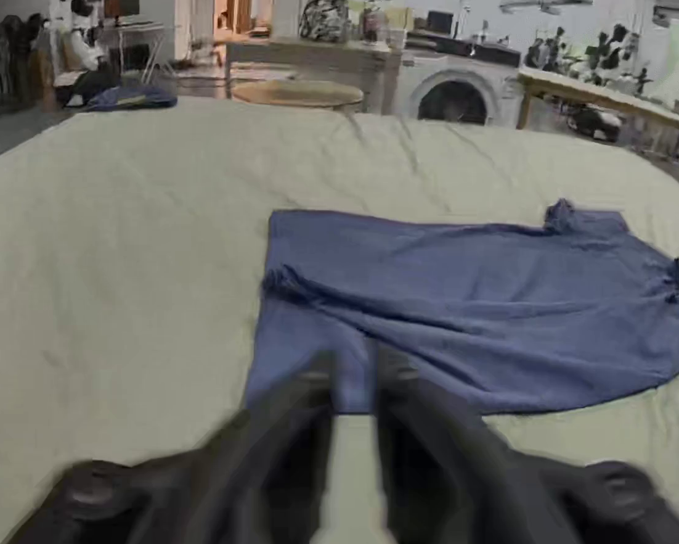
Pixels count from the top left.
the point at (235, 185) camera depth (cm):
55
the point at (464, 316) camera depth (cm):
38
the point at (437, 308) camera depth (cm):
38
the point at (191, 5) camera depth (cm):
461
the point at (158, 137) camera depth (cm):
68
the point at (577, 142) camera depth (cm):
104
